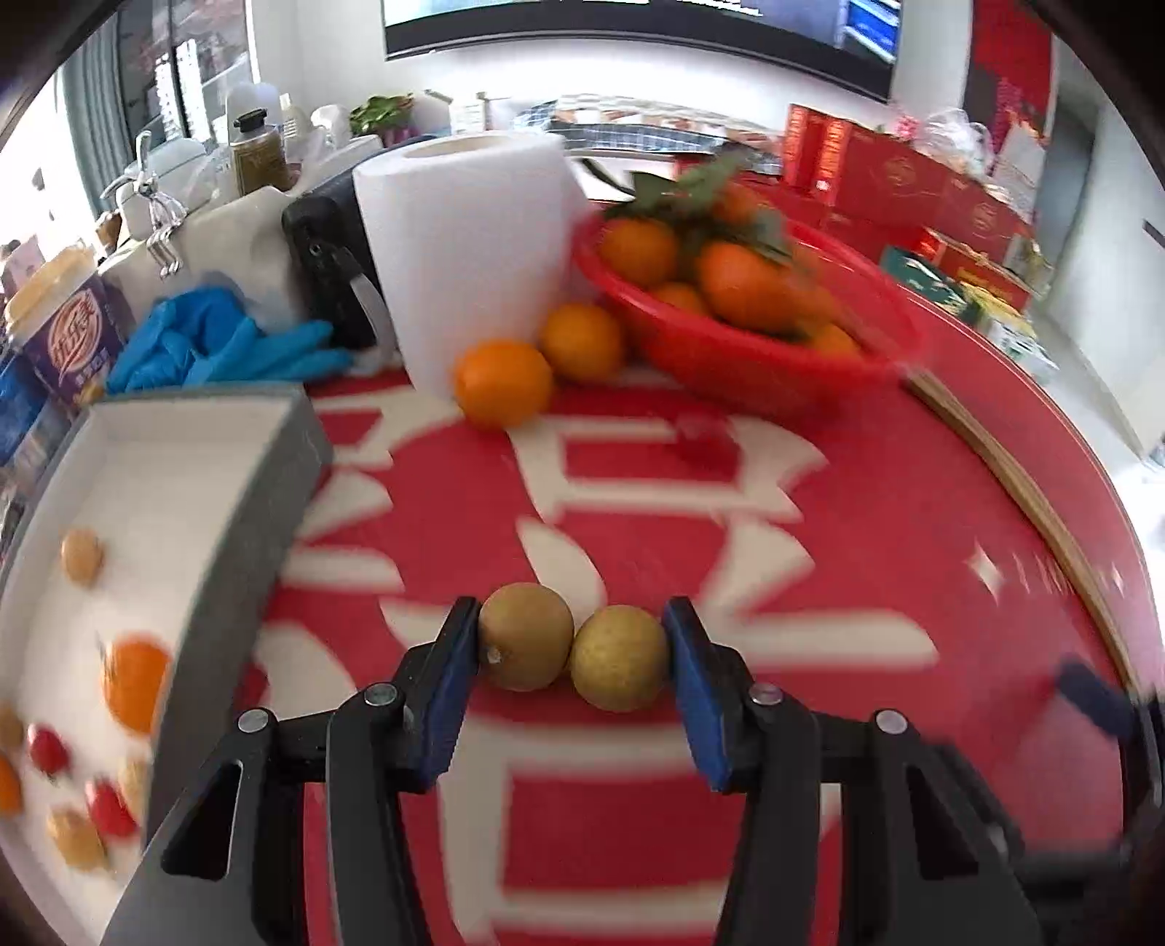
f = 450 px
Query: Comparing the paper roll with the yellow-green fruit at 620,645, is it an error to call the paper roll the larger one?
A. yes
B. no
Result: B
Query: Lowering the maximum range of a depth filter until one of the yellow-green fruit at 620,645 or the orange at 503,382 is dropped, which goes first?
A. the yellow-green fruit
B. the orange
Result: B
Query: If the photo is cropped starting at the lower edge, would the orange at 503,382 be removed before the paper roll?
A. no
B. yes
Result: B
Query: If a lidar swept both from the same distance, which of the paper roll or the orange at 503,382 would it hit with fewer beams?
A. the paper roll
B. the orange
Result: B
